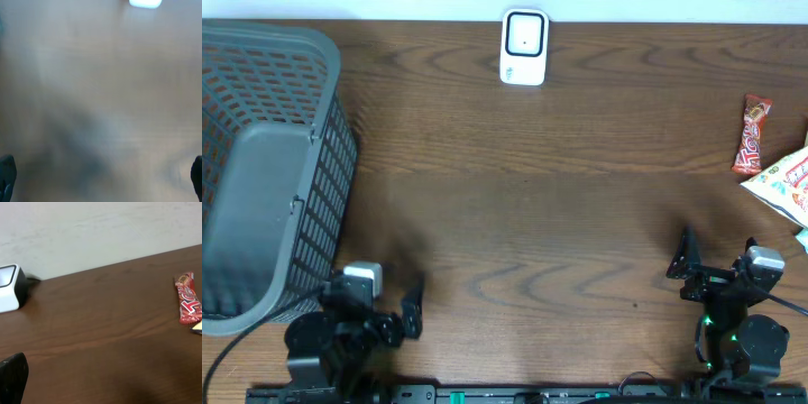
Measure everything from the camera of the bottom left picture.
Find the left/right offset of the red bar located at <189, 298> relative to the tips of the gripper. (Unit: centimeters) 13.9 centimeters to the right
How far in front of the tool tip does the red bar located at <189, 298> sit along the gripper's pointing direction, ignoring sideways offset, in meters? approx. 0.252 meters
